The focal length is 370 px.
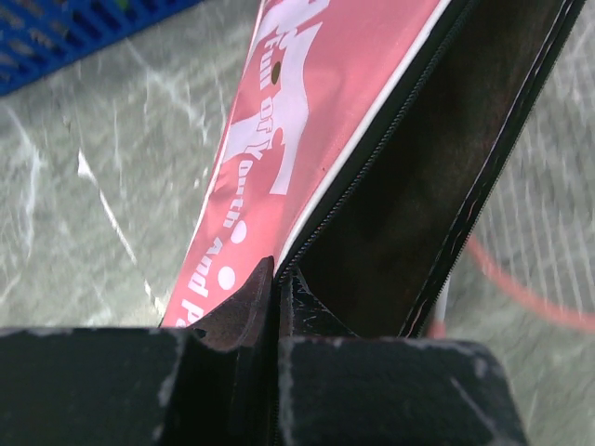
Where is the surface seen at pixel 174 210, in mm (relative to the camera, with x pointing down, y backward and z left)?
(-11, -270, 91)

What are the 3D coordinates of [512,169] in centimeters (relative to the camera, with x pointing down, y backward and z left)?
(-4.0, -25.5, -15.3)

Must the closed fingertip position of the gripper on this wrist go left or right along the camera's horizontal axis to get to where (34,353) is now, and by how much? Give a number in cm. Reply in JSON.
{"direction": "left", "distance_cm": 1.8}

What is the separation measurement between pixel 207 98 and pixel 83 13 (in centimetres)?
9.4

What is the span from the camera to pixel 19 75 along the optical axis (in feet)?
0.889

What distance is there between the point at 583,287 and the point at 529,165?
0.298 ft

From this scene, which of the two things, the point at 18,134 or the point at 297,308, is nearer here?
the point at 297,308

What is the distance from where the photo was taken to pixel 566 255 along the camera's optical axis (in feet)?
0.815

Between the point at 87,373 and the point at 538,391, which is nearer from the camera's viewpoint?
the point at 87,373

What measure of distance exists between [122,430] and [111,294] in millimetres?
272

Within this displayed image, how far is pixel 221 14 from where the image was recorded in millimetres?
280

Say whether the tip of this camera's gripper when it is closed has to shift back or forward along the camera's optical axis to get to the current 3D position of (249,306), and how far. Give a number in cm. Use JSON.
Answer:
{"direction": "back", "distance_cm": 5.4}

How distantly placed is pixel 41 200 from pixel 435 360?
1.064ft

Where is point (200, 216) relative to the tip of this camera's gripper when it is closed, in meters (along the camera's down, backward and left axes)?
(-0.024, -0.115, 0.064)

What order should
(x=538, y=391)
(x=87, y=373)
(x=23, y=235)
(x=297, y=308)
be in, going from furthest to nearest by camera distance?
(x=23, y=235) > (x=538, y=391) > (x=297, y=308) > (x=87, y=373)

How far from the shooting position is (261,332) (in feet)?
0.255

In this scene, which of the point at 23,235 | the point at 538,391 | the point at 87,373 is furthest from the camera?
the point at 23,235

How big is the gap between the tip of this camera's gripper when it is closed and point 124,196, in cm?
18.0

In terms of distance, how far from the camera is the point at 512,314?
24.8cm

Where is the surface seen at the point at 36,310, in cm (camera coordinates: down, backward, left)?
(6.5, -27.2, 19.6)

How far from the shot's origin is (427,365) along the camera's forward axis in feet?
0.107

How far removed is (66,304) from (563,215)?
1.199 feet

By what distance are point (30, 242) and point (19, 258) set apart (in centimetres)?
1.5

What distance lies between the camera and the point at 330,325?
0.270 ft

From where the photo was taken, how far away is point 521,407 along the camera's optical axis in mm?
243

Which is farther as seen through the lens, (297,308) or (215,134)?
(215,134)

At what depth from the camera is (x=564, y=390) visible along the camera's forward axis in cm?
24.2
